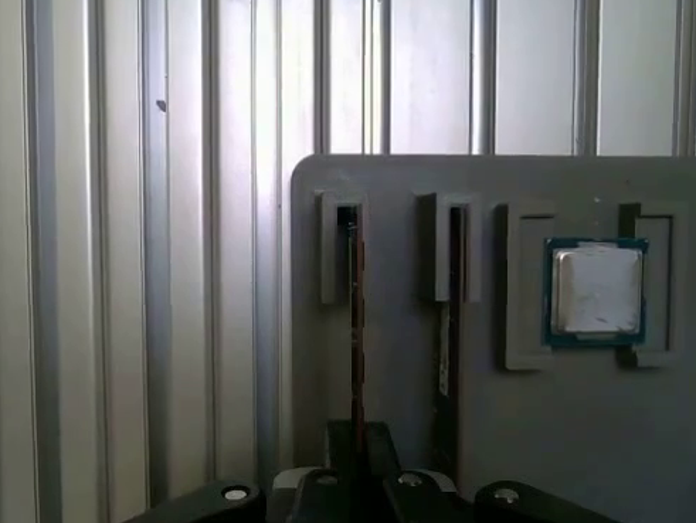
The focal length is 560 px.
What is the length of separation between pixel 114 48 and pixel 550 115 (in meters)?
0.158

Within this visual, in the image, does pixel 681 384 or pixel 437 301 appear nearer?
pixel 437 301

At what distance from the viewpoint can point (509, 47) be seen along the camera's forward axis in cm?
20.7

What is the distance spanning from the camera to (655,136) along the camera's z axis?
21.4 centimetres

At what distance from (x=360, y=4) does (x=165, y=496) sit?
7.55 inches

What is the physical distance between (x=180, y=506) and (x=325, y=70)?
0.498 feet

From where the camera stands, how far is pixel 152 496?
20.0cm

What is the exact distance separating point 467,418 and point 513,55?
0.433 ft

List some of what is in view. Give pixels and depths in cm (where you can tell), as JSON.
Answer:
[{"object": "square chip", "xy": [597, 291], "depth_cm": 19.3}, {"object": "grey holder", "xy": [400, 180], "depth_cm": 19.4}, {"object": "ram", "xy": [356, 318]}, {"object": "slatted counter", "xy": [75, 203], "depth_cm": 19.2}]

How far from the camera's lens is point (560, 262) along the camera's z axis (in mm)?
190

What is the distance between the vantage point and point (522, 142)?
0.682 feet

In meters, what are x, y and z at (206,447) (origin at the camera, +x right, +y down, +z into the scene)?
(-0.052, 0.068, 0.201)

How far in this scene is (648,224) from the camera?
197mm

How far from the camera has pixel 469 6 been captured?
0.204 m

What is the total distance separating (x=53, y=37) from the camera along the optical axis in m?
0.188

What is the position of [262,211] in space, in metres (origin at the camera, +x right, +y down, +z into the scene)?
(-0.030, -0.018, 0.199)
